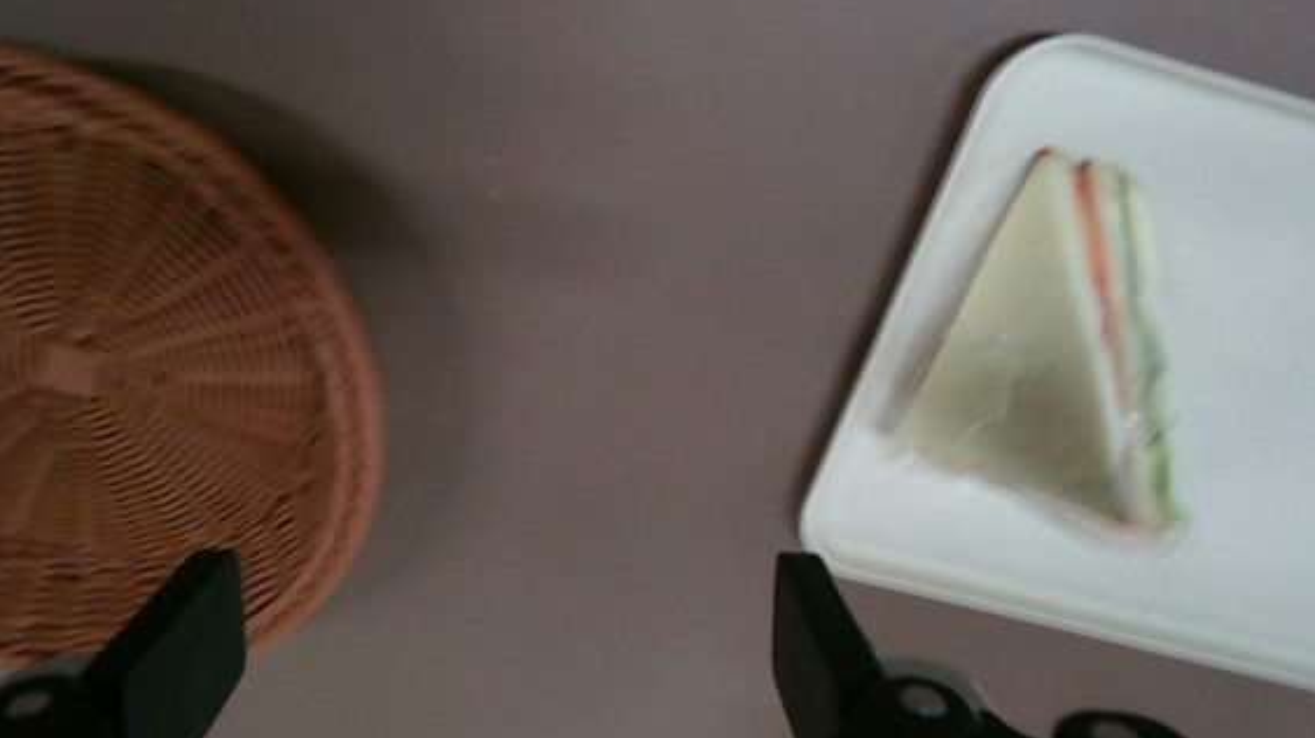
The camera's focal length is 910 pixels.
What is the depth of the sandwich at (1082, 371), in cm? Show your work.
Real size ≈ 13.9 cm
Edge pixels: (1028, 498), (1146, 223)
Size in pixels = √((1146 − 1028)² + (498 − 223)²) = 299 px
Distance = focal length × real size ÷ size in pixels = 910 × 13.9 ÷ 299 = 42.3 cm
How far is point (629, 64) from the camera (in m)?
0.37
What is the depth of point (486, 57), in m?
0.37
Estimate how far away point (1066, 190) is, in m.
0.38
